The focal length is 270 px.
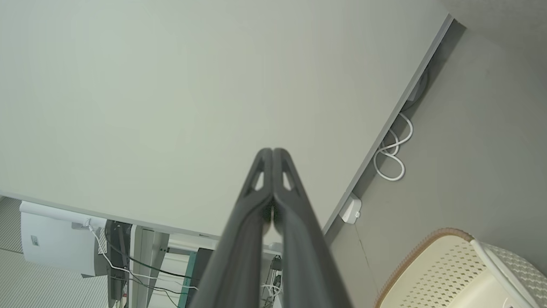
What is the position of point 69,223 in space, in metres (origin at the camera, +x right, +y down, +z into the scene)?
(-0.762, 0.261, 0.975)

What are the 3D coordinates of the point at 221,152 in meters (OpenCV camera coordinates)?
(-0.152, -0.005, 0.775)

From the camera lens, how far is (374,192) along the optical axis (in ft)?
2.80

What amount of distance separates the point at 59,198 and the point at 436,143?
44.37 inches

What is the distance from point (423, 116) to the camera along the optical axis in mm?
719

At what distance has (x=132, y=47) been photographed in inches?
23.75

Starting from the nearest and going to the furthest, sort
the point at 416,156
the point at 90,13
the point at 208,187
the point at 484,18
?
the point at 484,18
the point at 90,13
the point at 416,156
the point at 208,187

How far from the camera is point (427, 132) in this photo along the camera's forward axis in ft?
2.27

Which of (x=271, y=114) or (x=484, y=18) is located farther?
(x=271, y=114)

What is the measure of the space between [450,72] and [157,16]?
0.73m

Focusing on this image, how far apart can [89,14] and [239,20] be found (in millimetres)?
331

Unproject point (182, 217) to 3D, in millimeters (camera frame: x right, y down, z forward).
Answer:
(-313, 218, 909)

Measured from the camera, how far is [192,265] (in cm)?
195.4

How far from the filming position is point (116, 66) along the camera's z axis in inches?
24.60

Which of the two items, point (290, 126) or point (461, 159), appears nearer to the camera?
point (461, 159)

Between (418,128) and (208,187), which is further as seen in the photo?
(208,187)

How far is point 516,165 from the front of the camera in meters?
0.46

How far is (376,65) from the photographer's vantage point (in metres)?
0.66

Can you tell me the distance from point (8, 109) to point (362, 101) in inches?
37.15

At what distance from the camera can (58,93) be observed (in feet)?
2.14

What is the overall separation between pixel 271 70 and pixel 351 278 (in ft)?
2.30

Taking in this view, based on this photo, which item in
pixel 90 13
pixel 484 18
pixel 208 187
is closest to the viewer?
pixel 484 18

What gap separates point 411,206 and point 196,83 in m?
0.64
